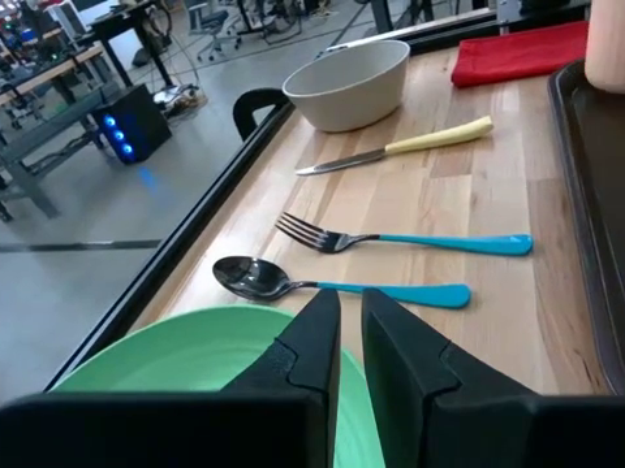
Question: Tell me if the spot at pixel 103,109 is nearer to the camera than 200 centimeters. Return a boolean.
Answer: False

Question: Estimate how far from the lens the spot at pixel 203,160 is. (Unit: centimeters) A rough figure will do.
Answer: Approximately 301 centimeters.

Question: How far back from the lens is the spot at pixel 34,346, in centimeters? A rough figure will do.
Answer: Approximately 186 centimeters.

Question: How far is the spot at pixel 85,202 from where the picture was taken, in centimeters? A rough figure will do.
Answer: Approximately 310 centimeters.

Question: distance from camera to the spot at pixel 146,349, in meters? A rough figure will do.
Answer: Approximately 0.28 meters.

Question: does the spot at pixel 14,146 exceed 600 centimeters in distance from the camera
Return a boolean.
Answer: False

